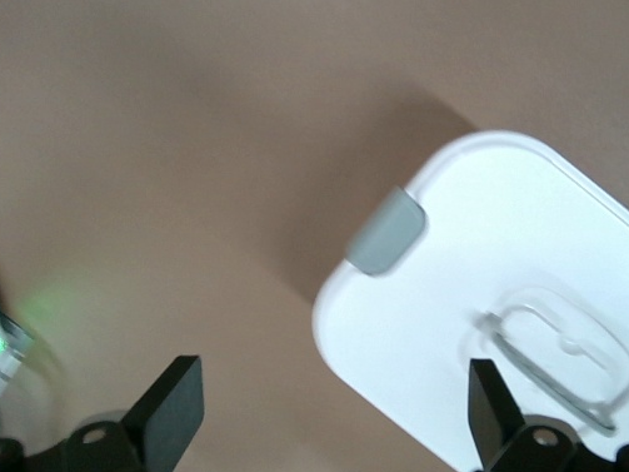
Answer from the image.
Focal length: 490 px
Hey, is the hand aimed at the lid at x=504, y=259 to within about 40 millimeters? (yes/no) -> No
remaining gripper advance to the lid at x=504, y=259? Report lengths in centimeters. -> That'd be 17.9 centimeters.
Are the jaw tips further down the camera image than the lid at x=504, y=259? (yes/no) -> Yes.
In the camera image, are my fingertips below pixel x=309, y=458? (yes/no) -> No.
